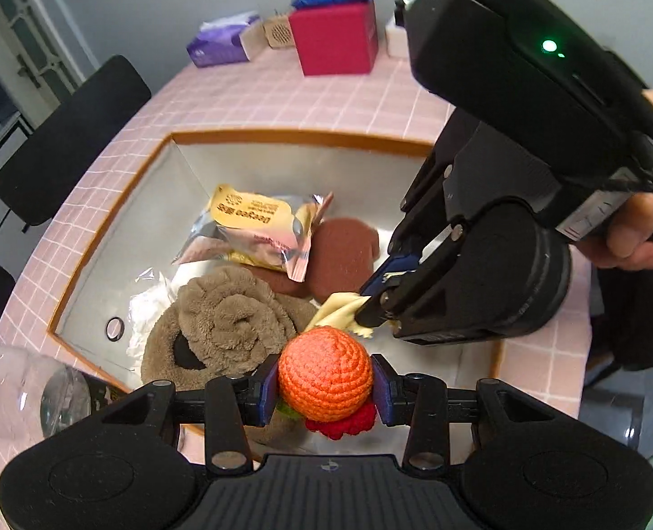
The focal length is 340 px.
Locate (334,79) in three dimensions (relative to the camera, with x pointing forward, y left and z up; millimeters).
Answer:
(481, -12, 296)

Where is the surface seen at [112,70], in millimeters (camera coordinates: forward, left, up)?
(543, 473, 442)

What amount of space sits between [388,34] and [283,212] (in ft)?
1.390

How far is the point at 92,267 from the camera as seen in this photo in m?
0.224

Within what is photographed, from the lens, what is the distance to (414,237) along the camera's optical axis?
0.184m

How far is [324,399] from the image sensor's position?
0.111m

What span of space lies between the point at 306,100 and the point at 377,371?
0.445 metres

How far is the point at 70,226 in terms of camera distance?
1.384ft

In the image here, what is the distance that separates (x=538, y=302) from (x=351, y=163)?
18.6 centimetres

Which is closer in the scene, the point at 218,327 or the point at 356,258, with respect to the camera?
the point at 218,327

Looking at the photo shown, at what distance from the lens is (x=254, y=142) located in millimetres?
251

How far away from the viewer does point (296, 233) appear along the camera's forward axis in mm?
245

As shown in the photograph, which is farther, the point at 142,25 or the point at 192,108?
the point at 142,25

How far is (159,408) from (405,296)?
0.357ft

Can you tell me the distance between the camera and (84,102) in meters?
0.516

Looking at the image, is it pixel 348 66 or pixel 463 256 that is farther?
pixel 348 66

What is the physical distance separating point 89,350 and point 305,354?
225mm

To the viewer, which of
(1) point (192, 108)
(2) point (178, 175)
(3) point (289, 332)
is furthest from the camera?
(1) point (192, 108)

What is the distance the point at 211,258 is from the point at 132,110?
0.600 m

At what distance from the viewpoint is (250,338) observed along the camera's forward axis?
0.198 m

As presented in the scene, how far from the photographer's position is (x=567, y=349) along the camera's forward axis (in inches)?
8.63

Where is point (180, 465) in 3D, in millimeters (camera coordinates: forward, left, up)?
(53, 29, -39)

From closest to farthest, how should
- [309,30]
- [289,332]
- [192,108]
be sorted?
[289,332] → [309,30] → [192,108]
